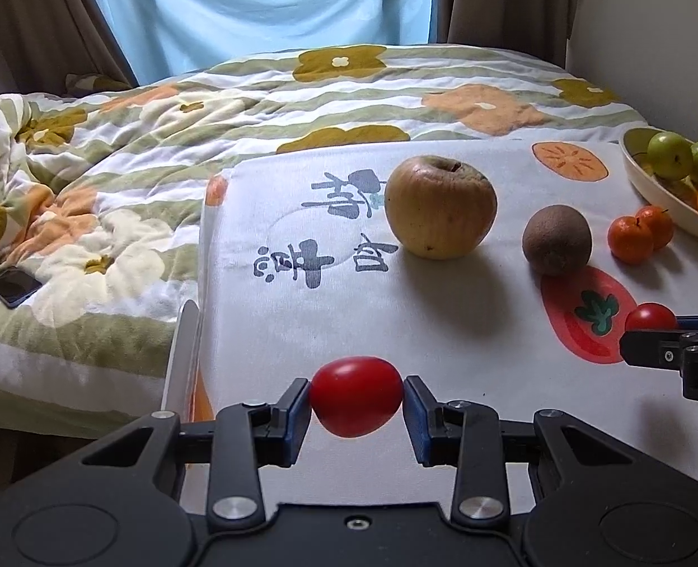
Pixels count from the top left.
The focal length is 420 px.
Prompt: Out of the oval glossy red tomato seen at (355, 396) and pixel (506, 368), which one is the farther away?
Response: Pixel (506, 368)

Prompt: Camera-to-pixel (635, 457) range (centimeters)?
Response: 6.8 cm

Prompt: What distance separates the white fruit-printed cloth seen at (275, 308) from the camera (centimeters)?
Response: 25.9 cm

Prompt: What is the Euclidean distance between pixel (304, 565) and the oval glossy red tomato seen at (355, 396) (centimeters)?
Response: 8.6 cm

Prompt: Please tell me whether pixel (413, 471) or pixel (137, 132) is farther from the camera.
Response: Pixel (137, 132)

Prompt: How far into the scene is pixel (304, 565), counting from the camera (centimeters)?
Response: 4.9 cm

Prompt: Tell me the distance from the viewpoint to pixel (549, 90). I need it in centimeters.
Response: 99.0 cm

